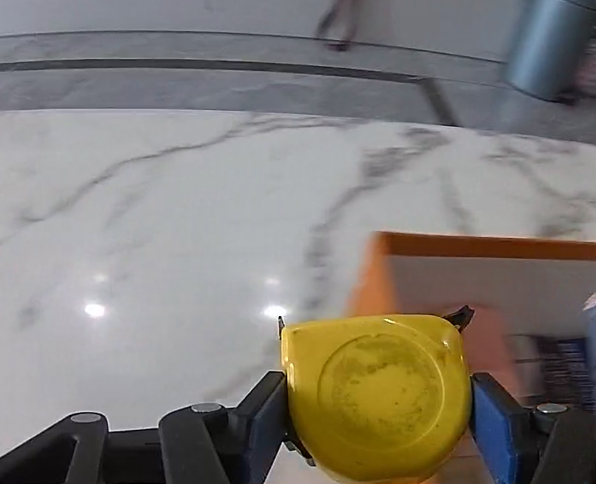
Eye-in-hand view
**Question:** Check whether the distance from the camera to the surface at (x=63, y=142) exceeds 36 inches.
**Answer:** Nope

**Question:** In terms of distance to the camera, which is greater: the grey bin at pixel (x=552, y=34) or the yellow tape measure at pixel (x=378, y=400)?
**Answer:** grey bin

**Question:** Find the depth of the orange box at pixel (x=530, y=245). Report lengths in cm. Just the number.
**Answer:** 32

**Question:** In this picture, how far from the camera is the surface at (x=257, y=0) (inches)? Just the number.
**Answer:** 64

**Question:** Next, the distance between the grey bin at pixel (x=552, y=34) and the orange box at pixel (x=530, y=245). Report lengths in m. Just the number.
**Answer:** 1.53

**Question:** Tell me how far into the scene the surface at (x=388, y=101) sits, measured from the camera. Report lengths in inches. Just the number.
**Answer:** 60

